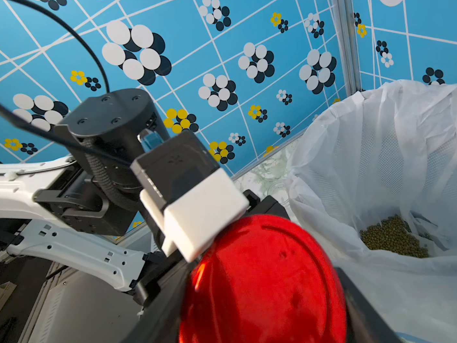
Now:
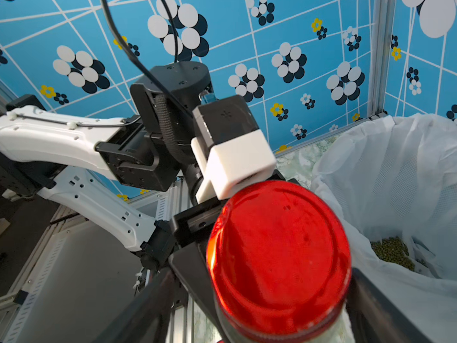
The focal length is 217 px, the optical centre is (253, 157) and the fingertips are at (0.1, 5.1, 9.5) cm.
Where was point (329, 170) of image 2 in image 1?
[303, 161]
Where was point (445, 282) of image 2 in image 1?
[438, 260]
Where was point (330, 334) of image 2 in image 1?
out of view
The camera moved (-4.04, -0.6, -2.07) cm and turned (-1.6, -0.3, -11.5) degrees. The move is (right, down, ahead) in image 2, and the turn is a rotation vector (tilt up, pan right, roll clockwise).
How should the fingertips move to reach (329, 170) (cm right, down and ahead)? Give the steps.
Match in image 1: (303, 161)
Lens distortion: small
Corrected for the turn = (303, 161) rotated by (1.6, 0.3, 11.5) degrees = (303, 165)
Shift in x = 303 - 329 = -26 px
Pixels from centre = 303 - 253 = 50 px
Depth = (focal length × move right - pixels from centre × move ahead) / shift = (217 × (-4.04) - 50 × (-2.07)) / (-26) = (-876.68 - (-103.5)) / (-26) = -773.18 / (-26) = 29.7 cm
Right of the camera = (x - centre x) × depth / focal length = (329 - 253) × 29.7 / 217 = 10.4 cm
Down from the camera = (y - centre y) × depth / focal length = (170 - 157) × 29.7 / 217 = 1.8 cm
From the fingertips = (right, down, depth) - fingertips = (10.4, 1.8, 29.7) - (0.1, 5.1, 9.5) = (10.3, -3.3, 20.2) cm
Between the fingers? no
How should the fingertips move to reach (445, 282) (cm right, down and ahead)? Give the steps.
Match in image 1: (438, 260)
Lens distortion: small
Corrected for the turn = (438, 260) rotated by (1.6, 0.3, 11.5) degrees = (414, 287)
Shift in x = 414 - 445 = -31 px
Pixels from centre = 414 - 253 = 161 px
Depth = (focal length × move right - pixels from centre × move ahead) / shift = (217 × (-4.04) - 161 × (-2.07)) / (-31) = (-876.68 - (-333.27)) / (-31) = -543.41 / (-31) = 17.5 cm
Right of the camera ≈ 15.5 cm
Down from the camera ≈ 9.5 cm
From the fingertips = (right, down, depth) - fingertips = (15.5, 9.5, 17.5) - (0.1, 5.1, 9.5) = (15.4, 4.4, 8.0) cm
Between the fingers? no
